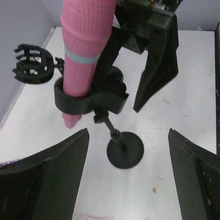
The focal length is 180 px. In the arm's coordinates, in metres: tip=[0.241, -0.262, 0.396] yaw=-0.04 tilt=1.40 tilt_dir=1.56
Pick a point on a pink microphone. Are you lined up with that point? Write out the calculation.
Pink microphone: at (85, 50)
Going straight down, the gripper lands at: (152, 190)
Offset right in the picture: about -0.044 m
Offset up in the picture: about 0.088 m
Picture right, in the arm's axes = (cos(yaw), sin(yaw)) = (cos(-0.04), sin(-0.04)) = (0.999, -0.040)
Picture up, in the arm's axes = (-sin(yaw), cos(yaw)) = (0.040, 0.999)
Move = offset right * picture right + offset up * picture up = -0.044 * (0.999, -0.040) + 0.088 * (0.040, 0.999) = (-0.040, 0.090) m
Target = tip + move = (0.241, -0.262) + (-0.040, 0.090) = (0.201, -0.172) m
Distance to move = sqrt((-0.040)^2 + 0.090^2) = 0.098 m
Lined up (within 0.02 m)? 0.098 >= 0.02, so no
